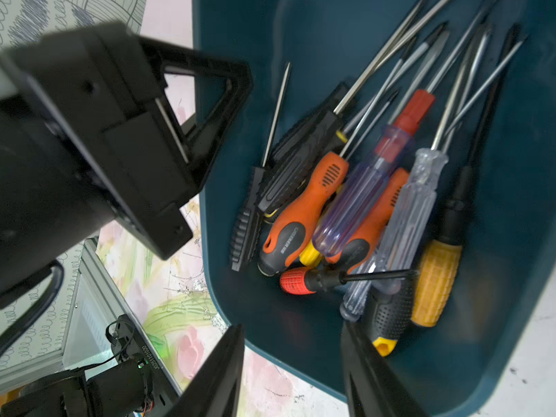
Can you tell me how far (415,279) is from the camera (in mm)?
136

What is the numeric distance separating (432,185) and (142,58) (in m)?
0.14

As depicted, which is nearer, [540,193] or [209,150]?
[540,193]

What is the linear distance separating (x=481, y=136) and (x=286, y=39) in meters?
0.14

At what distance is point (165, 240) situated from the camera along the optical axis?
88mm

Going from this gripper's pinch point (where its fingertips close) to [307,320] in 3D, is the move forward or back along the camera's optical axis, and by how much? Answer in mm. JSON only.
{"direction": "forward", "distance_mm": 80}

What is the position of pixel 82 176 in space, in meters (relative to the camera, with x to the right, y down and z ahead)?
(-0.067, -0.010, 0.083)

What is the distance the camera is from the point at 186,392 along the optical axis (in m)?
0.06

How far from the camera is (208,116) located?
5.26 inches

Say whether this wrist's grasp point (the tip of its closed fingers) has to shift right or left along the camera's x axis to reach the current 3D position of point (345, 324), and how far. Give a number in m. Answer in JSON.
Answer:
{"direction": "right", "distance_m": 0.021}

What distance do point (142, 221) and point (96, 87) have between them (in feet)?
0.13

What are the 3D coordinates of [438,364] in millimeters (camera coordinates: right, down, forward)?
(86, 77, 121)

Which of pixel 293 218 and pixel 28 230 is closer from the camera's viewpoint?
pixel 28 230

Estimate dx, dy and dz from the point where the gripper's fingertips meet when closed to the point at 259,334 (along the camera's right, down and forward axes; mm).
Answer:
(-18, 32, 67)

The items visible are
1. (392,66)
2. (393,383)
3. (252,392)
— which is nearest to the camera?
(393,383)

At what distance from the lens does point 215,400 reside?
6.6 centimetres

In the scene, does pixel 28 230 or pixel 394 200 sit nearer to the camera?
pixel 28 230

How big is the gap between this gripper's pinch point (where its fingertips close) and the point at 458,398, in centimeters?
8.1

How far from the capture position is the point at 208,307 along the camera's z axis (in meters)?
0.29

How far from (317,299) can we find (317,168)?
99 millimetres

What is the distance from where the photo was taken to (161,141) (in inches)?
3.32

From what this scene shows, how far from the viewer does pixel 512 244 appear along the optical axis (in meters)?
0.10

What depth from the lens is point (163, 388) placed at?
33.2cm

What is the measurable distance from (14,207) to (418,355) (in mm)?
190

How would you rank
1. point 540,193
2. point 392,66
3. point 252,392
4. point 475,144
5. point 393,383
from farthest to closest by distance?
point 252,392, point 392,66, point 475,144, point 540,193, point 393,383

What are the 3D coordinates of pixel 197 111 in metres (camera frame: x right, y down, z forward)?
(-0.045, -0.051, 0.133)

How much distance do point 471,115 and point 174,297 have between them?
36.7cm
